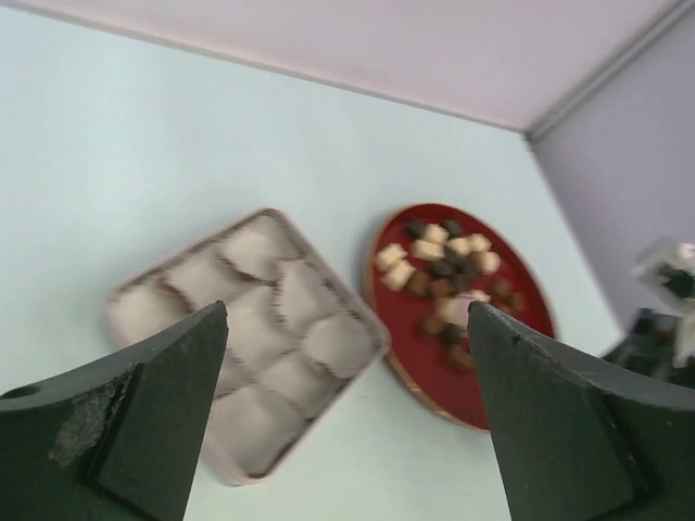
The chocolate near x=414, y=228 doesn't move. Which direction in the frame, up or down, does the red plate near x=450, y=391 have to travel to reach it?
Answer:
up
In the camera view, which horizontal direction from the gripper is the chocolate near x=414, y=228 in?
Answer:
right
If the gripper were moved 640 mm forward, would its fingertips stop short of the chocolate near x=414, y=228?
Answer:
nope
